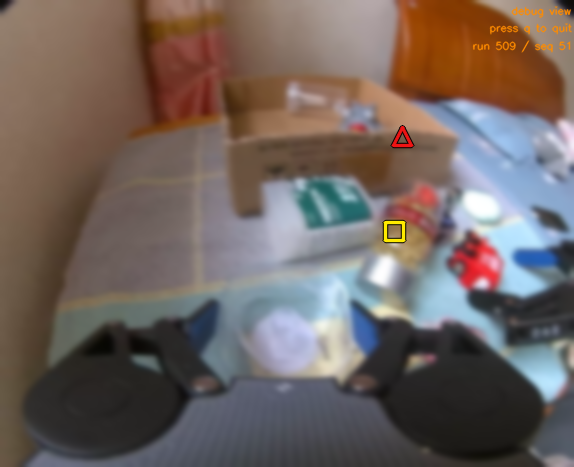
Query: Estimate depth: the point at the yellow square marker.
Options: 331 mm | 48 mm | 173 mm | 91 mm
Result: 173 mm
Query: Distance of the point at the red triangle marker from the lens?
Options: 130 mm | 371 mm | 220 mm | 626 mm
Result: 220 mm
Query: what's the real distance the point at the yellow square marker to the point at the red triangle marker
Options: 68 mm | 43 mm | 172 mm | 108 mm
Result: 108 mm
